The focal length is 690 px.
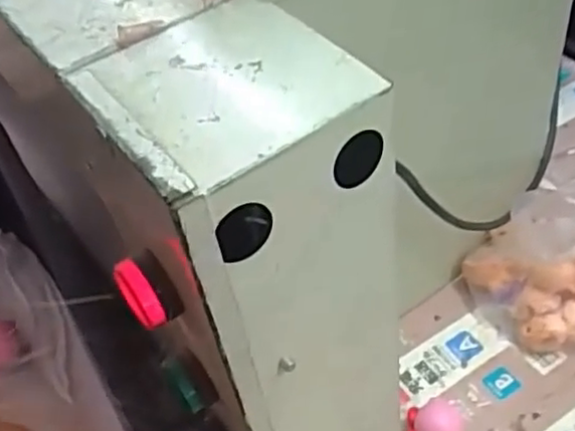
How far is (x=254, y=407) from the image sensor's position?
27.2 centimetres

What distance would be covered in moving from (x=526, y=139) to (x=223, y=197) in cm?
38.8

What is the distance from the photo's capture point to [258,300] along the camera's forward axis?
236mm

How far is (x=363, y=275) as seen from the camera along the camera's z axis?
26.3 centimetres

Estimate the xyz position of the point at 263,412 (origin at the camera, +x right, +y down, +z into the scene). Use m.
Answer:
(-0.010, 0.080, 0.280)

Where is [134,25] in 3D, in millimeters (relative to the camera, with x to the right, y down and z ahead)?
(-53, -66, 247)

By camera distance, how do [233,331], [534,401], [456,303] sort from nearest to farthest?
[233,331], [534,401], [456,303]

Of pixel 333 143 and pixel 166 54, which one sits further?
pixel 166 54

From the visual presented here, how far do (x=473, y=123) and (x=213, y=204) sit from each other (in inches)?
16.59

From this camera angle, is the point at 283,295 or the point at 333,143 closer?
the point at 333,143

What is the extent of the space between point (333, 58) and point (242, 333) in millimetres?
98

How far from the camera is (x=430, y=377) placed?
460 millimetres

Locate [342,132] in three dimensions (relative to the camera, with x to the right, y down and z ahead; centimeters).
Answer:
(1.7, -2.6, 21.5)

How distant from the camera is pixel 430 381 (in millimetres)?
458

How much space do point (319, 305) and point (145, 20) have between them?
121mm

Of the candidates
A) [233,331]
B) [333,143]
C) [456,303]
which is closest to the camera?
[333,143]

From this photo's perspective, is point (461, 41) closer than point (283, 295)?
No

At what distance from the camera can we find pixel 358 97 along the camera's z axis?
214mm

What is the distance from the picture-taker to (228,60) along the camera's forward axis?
233mm

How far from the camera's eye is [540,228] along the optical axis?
1.485ft

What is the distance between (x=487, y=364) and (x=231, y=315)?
287 mm

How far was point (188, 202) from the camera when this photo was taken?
0.624 feet

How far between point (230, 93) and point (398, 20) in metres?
0.246
